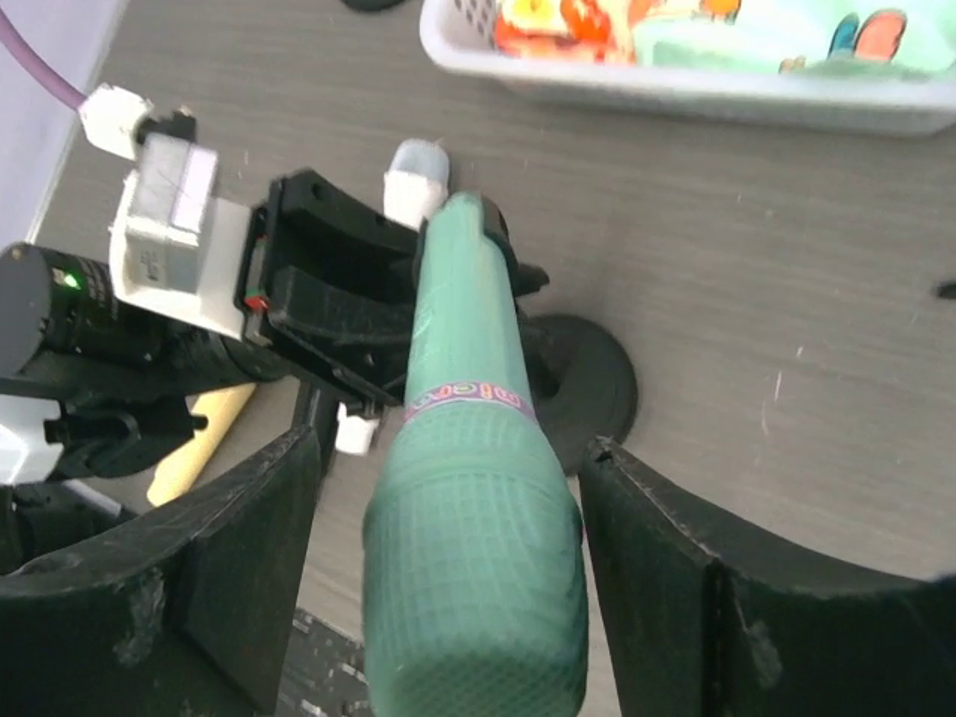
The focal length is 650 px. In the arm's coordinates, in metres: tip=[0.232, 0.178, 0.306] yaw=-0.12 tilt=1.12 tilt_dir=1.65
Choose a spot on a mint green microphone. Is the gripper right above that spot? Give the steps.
Mint green microphone: pixel (469, 450)
Where the gripper would land: (625, 481)
Gap right in the picture: about 0.015 m (as if seen from straight overhead; perspective puts the point's pixel left of the landing spot)
Gap up in the picture: about -0.004 m
Picture right, in the arm's axes = (cos(yaw), sin(yaw)) = (cos(-0.12), sin(-0.12)) = (0.993, -0.120)
Picture up, in the arm's axes = (-sin(yaw), cos(yaw)) = (0.120, 0.993)
Move = gap right * picture right + gap up * picture up = 0.015 * (0.993, -0.120) + (-0.004) * (0.120, 0.993) = (0.014, -0.006) m
New position = tip + move = (0.232, 0.178) + (0.014, -0.006) = (0.246, 0.172) m
Length of the move = sqrt(0.014^2 + (-0.006)^2) = 0.015 m
Lined up (within 0.02 m)? 0.015 < 0.02, so yes
